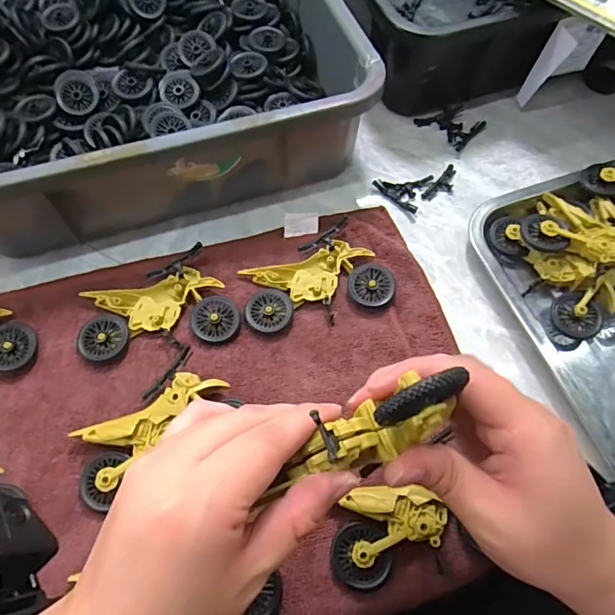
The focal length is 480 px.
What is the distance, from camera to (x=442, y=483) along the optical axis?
0.644 ft

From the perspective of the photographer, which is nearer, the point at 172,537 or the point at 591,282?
the point at 172,537

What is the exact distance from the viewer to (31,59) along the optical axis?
0.466m

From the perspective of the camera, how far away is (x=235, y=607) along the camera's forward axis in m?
0.170

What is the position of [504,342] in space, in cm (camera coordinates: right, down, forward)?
(15.5, 2.7, 37.6)

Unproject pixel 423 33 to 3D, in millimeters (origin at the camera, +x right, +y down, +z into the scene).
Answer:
(98, -232, 403)

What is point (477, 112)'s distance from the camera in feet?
1.600

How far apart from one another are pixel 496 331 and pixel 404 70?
0.844 ft

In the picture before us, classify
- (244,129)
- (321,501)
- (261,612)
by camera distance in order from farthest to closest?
1. (244,129)
2. (261,612)
3. (321,501)

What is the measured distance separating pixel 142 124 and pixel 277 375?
25.6 cm

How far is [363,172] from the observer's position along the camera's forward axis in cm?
44.9

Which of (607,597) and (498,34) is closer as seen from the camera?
(607,597)

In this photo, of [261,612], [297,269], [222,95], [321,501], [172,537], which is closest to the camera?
[172,537]

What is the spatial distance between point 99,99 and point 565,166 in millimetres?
446

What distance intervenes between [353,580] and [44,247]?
1.143ft

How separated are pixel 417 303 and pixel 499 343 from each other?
0.232 feet

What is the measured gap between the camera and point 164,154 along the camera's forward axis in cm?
35.0

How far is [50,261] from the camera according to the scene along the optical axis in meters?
0.404

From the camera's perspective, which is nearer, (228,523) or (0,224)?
(228,523)

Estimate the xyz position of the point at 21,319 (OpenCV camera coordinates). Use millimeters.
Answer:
(-221, 9, 368)

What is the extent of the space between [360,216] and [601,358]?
224mm

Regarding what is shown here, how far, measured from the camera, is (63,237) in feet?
1.295

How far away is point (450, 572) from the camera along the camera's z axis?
296mm
